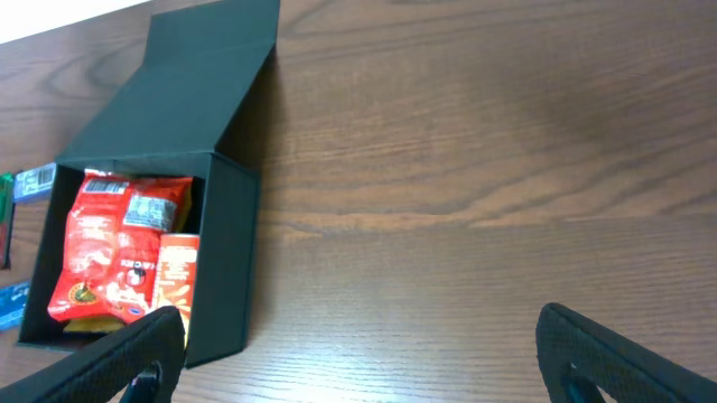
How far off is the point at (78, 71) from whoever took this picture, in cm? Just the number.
52.5
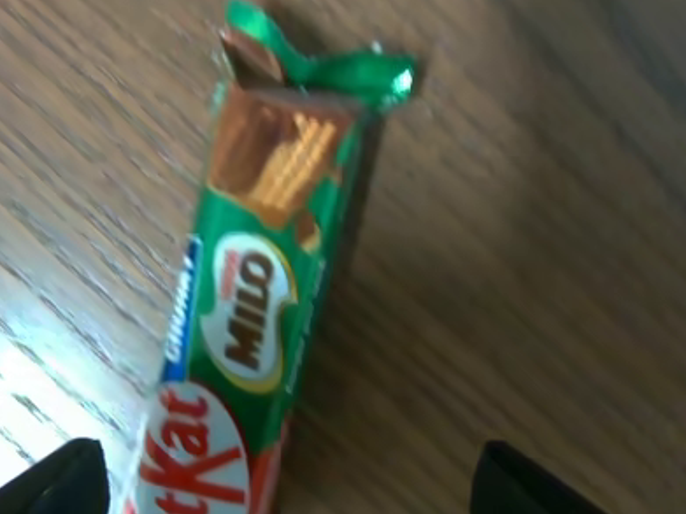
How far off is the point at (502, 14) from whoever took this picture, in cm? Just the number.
12.9
